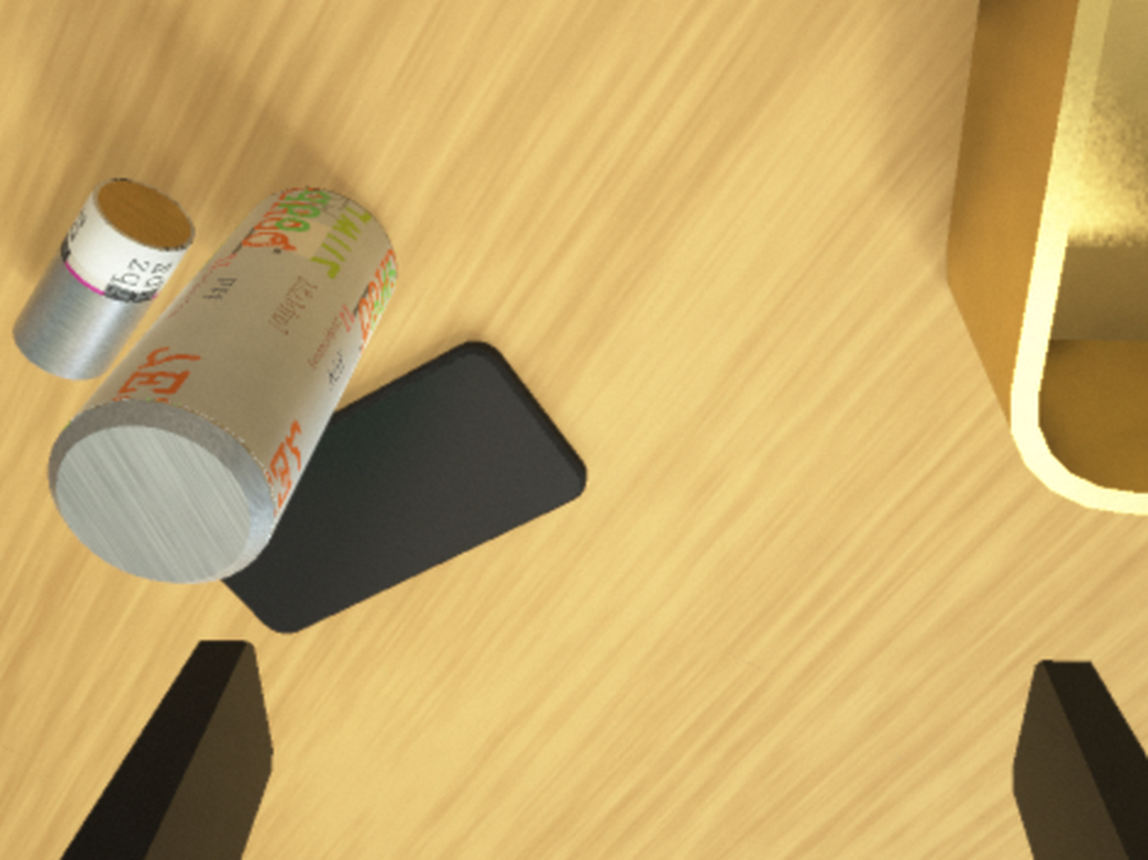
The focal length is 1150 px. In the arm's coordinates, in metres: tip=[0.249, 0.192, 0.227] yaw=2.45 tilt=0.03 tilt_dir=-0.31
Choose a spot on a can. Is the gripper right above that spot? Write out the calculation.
Can: at (225, 394)
Where the gripper would land: (676, 30)
Error right in the picture ~ -0.102 m
Error up in the picture ~ -0.056 m
Picture right, in the arm's axes = (cos(yaw), sin(yaw)) = (cos(2.45), sin(2.45)) = (-0.770, 0.638)
Picture up, in the arm's axes = (-sin(yaw), cos(yaw)) = (-0.638, -0.770)
Move = error right * picture right + error up * picture up = -0.102 * (-0.770, 0.638) + (-0.056) * (-0.638, -0.770) = (0.114, -0.022) m
Target = tip + move = (0.249, 0.192) + (0.114, -0.022) = (0.363, 0.170) m
Length of the move = sqrt(0.114**2 + (-0.022)**2) = 0.116 m
Lined up (within 0.02 m)? 0.116 >= 0.02, so no
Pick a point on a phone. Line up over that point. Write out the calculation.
Phone: at (409, 487)
Where the gripper would land: (676, 30)
Error right in the picture ~ -0.092 m
Error up in the picture ~ -0.166 m
Picture right, in the arm's axes = (cos(yaw), sin(yaw)) = (cos(2.45), sin(2.45)) = (-0.770, 0.638)
Picture up, in the arm's axes = (-sin(yaw), cos(yaw)) = (-0.638, -0.770)
Move = error right * picture right + error up * picture up = -0.092 * (-0.770, 0.638) + (-0.166) * (-0.638, -0.770) = (0.177, 0.069) m
Target = tip + move = (0.249, 0.192) + (0.177, 0.069) = (0.426, 0.261) m
Length of the move = sqrt(0.177**2 + 0.069**2) = 0.190 m
Already lined up (within 0.02 m)? 0.190 >= 0.02, so no
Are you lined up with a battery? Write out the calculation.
Battery: at (103, 279)
Where the gripper would land: (676, 30)
Error right in the picture ~ -0.174 m
Error up in the picture ~ -0.072 m
Picture right, in the arm's axes = (cos(yaw), sin(yaw)) = (cos(2.45), sin(2.45)) = (-0.770, 0.638)
Picture up, in the arm's axes = (-sin(yaw), cos(yaw)) = (-0.638, -0.770)
Move = error right * picture right + error up * picture up = -0.174 * (-0.770, 0.638) + (-0.072) * (-0.638, -0.770) = (0.180, -0.056) m
Target = tip + move = (0.249, 0.192) + (0.180, -0.056) = (0.429, 0.136) m
Length of the move = sqrt(0.180**2 + (-0.056)**2) = 0.189 m
Lined up (within 0.02 m)? 0.189 >= 0.02, so no
